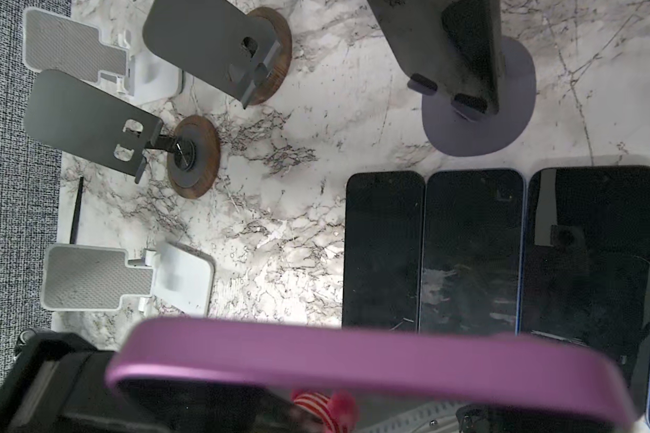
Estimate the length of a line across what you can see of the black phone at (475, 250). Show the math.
True size: about 6.8 cm
Edge pixels: (423, 248), (520, 253)
Size in pixels = sqrt((520 - 423)^2 + (253 - 248)^2) = 97 px
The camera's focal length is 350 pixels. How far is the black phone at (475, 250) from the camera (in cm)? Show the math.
Distance = focal length * true size / size in pixels = 350 * 6.8 / 97 = 24.5 cm
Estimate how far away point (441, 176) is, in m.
0.267
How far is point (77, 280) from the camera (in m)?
0.357
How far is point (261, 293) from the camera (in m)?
0.369
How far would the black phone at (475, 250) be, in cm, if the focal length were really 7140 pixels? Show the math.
Distance = focal length * true size / size in pixels = 7140 * 6.8 / 97 = 500.5 cm
